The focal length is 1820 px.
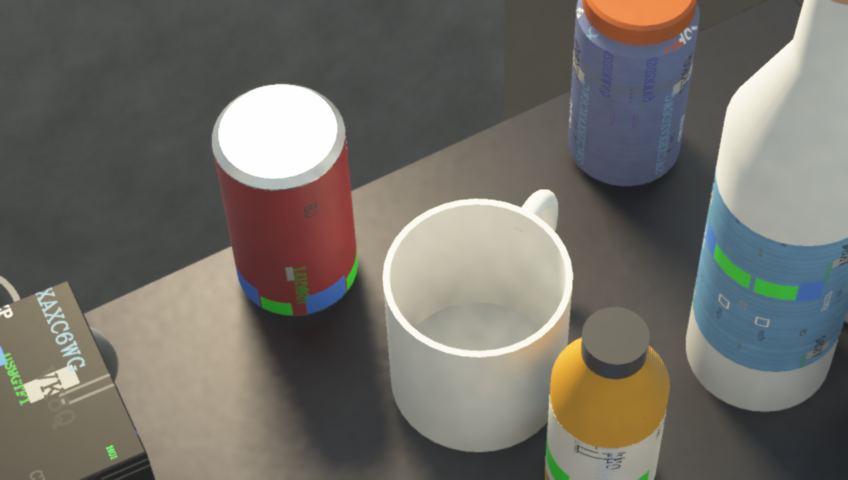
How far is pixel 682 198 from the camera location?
101.5 centimetres

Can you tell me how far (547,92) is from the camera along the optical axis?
2084 millimetres

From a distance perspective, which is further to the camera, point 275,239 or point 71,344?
point 275,239

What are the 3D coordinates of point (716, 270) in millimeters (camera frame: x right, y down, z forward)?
(140, 15, 868)

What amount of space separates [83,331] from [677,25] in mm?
336

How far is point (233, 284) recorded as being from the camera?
3.247 ft

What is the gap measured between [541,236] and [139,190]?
26.39 inches

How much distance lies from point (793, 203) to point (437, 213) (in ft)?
0.620

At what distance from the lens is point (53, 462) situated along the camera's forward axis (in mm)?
760

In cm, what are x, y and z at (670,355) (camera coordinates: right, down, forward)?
(13.0, 6.1, 95.7)

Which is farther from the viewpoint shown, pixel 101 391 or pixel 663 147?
pixel 663 147

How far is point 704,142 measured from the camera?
103.8 cm

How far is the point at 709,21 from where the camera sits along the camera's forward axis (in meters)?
2.139

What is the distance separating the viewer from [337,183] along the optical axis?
0.902 meters

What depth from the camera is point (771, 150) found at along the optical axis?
78.1cm

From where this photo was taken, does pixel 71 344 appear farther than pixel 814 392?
No

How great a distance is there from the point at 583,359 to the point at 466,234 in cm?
13.1

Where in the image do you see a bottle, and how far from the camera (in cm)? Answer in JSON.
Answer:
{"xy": [607, 402], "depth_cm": 81.8}
